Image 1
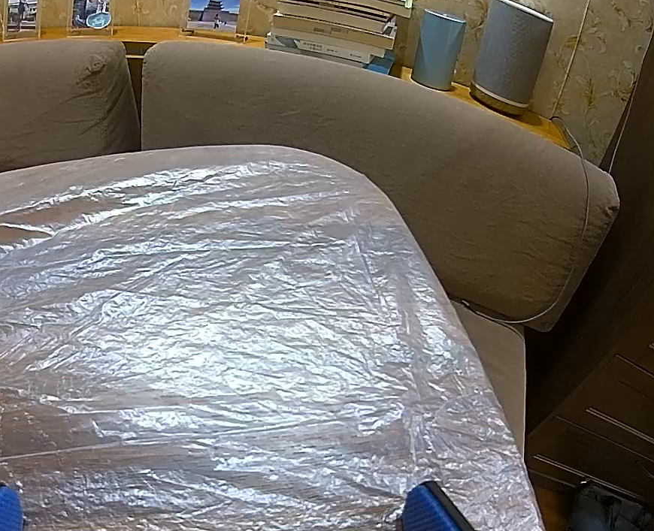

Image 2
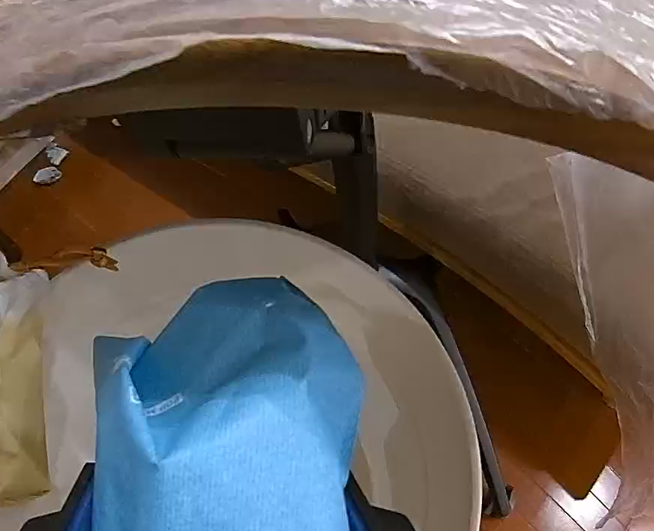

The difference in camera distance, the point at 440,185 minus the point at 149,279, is 16.9 inches.
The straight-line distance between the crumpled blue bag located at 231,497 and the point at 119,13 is 4.1 inches.
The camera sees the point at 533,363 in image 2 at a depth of 34.3 inches.
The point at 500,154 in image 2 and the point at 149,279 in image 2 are 23.4 inches apart.
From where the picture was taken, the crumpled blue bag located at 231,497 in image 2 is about 3.0 inches away.
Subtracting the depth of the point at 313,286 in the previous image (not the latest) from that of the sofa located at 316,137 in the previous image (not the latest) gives 25.4 inches.
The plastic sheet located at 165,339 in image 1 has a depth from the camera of 5.5 inches.
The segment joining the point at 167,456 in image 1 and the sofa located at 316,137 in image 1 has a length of 30.0 inches.
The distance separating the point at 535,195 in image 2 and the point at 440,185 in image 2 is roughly 5.7 inches.
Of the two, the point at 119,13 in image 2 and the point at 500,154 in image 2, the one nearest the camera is the point at 119,13 in image 2.
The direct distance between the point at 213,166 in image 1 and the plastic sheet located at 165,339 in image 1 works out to 4.4 inches.
